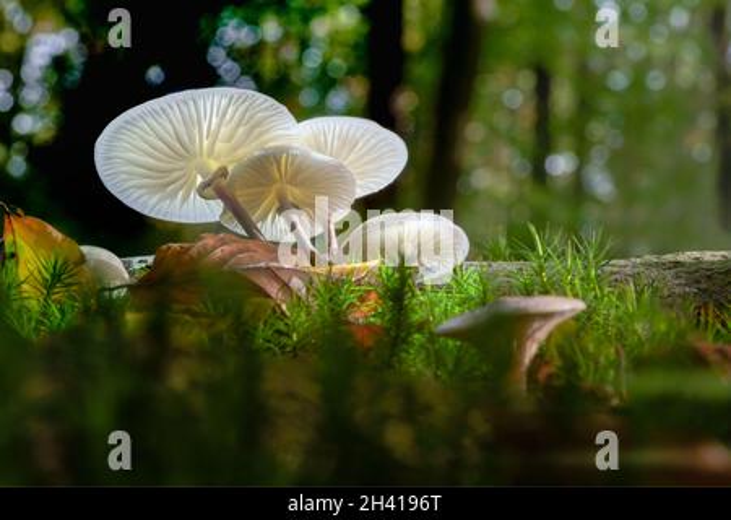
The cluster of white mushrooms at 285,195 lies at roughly 42.0 cm from the camera.
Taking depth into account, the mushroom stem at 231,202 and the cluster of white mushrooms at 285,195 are 1.7 cm apart.
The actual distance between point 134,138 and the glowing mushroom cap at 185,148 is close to 1.7 cm.
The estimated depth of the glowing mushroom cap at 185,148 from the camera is 43.4 cm.
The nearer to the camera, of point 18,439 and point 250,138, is point 18,439.
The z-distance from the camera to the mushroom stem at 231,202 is 41.5 cm.
